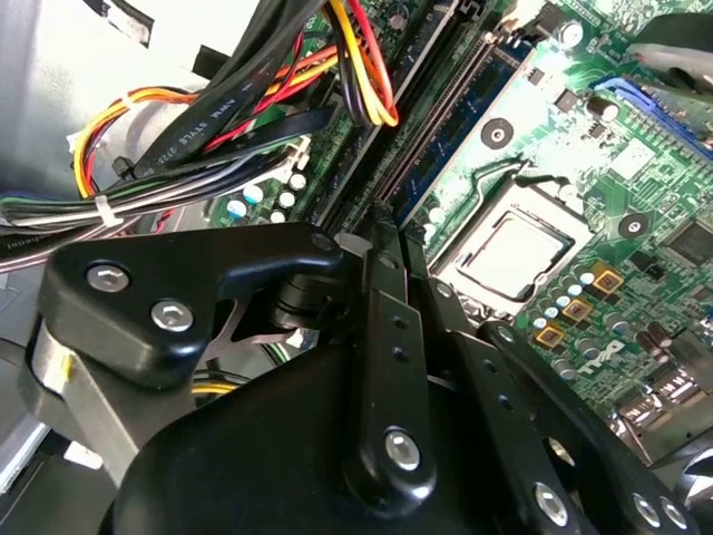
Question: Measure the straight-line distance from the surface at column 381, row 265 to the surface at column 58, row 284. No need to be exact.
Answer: 7 centimetres

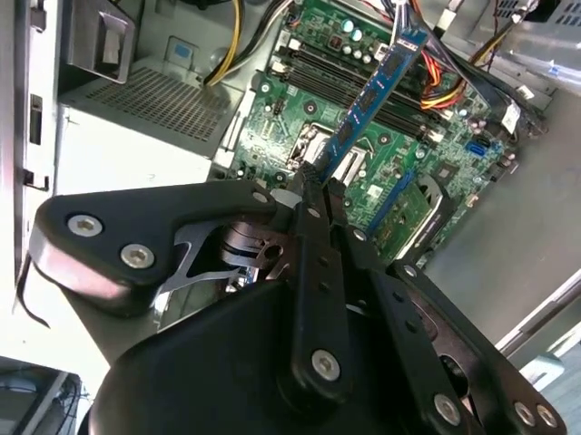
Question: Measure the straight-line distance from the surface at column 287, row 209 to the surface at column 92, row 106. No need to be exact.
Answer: 14 centimetres

